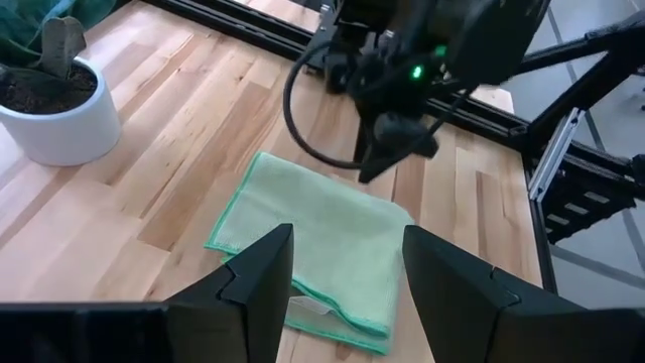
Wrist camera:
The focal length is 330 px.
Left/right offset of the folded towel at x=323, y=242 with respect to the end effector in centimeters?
1.3 cm left.
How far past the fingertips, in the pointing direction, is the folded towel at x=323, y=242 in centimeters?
24.6 cm.
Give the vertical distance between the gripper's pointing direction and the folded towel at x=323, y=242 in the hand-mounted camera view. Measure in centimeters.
14.2 cm down.
